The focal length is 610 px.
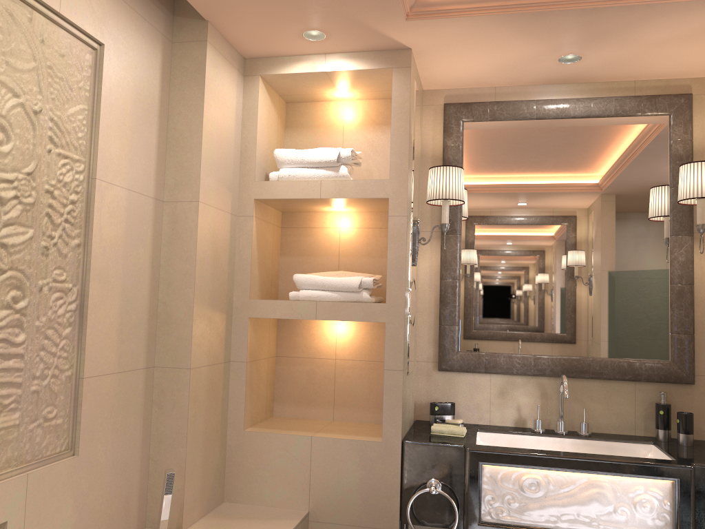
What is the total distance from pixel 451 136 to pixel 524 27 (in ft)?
2.32

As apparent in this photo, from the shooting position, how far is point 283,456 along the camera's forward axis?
8.49ft

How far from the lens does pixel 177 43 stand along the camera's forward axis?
2428 millimetres

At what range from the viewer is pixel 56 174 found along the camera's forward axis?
1833 mm

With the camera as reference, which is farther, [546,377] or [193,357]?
[546,377]

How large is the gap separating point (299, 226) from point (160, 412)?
1.14 metres

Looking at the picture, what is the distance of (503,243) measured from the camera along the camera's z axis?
2.93m

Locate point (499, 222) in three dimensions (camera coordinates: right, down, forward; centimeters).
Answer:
(71, -20, 294)

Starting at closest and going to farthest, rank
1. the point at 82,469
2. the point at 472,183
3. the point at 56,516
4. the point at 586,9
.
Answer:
the point at 56,516, the point at 82,469, the point at 586,9, the point at 472,183

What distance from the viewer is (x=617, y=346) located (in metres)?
2.78

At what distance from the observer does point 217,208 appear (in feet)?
8.25

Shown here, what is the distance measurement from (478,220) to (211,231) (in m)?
1.28

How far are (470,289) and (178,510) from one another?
1.60m

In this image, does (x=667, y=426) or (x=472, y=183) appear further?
(x=472, y=183)

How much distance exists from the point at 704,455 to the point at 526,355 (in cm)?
80

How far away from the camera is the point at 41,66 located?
5.79ft

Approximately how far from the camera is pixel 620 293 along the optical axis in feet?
9.18

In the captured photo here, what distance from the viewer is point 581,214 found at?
113 inches

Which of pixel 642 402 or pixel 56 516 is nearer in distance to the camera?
pixel 56 516

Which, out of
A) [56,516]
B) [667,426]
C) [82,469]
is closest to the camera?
[56,516]

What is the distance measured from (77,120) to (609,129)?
2.28 meters

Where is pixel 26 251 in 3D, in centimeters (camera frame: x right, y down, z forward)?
(-92, -4, 172)

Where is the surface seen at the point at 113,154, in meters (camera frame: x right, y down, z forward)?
(-0.81, -0.37, 2.06)
